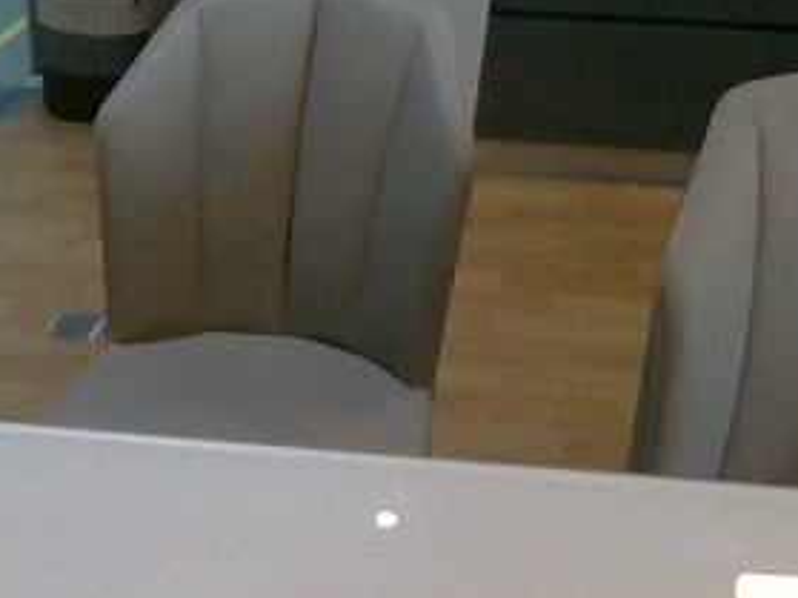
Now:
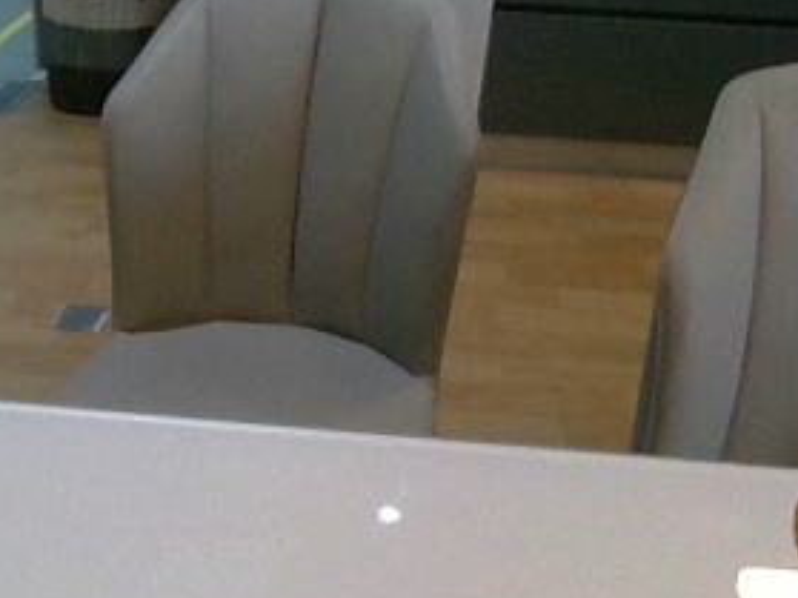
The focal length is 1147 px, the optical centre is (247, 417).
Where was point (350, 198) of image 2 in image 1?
[345, 208]
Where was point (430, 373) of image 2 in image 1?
[426, 384]
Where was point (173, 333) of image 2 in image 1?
[167, 344]
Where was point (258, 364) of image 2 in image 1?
[253, 376]
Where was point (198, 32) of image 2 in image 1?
[192, 41]
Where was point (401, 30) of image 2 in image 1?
[396, 39]
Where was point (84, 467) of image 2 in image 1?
[74, 488]
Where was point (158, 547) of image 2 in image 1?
[149, 572]
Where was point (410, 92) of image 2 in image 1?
[405, 102]
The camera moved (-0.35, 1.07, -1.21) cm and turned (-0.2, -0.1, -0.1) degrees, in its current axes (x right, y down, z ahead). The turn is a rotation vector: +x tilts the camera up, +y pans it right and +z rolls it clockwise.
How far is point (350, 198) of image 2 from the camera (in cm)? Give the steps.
Same point in image 1: (345, 208)
Lens distortion: small
Without the rotation = (345, 208) rotated by (0.2, 0.1, 0.1) degrees = (347, 204)
Parallax in y = 204 - 198 = 6 px, too small to triangulate
Depth by eye ~ 147.1 cm
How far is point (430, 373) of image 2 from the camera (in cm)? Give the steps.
Same point in image 1: (426, 384)
Lens distortion: small
Without the rotation = (426, 384) rotated by (0.2, 0.1, 0.1) degrees = (428, 380)
Parallax in y = 380 - 373 = 7 px, too small to triangulate
Depth by eye ~ 147.5 cm
